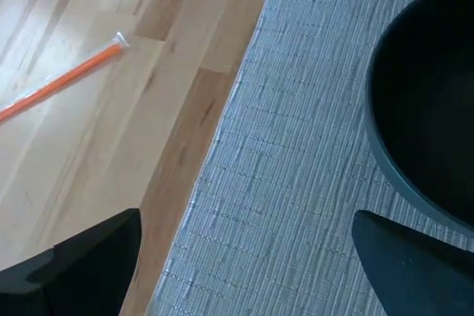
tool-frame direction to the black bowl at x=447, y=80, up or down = Up.
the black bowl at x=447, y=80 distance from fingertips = 18.7 cm.
